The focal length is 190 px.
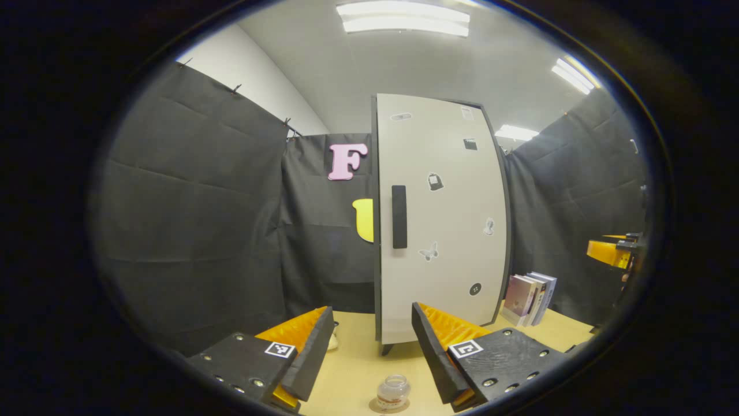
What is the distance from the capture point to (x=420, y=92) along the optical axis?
2.150m

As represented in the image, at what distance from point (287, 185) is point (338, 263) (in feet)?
2.332

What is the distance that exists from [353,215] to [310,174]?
1.600 feet

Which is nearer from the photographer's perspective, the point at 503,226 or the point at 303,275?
the point at 503,226

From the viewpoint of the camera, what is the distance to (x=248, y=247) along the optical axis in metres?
0.866

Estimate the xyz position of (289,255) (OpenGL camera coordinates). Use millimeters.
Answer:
(-512, -336, -1085)

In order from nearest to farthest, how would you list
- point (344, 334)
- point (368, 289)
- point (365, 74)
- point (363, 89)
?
1. point (344, 334)
2. point (368, 289)
3. point (365, 74)
4. point (363, 89)

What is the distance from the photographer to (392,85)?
2080mm

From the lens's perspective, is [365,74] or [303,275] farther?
[365,74]

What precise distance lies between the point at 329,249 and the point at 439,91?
2.768 metres

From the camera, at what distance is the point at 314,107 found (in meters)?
2.667

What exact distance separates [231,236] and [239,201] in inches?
8.91

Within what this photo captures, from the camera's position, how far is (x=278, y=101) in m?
1.685

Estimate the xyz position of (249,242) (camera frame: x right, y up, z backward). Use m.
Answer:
(-0.680, -0.214, -0.885)

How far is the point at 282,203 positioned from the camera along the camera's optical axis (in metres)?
1.193

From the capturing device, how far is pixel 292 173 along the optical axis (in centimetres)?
124.9

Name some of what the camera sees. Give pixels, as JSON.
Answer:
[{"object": "small glass bottle", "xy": [393, 392]}, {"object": "closed cabinet door", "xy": [439, 219]}]

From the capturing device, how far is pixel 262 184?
106.6 centimetres
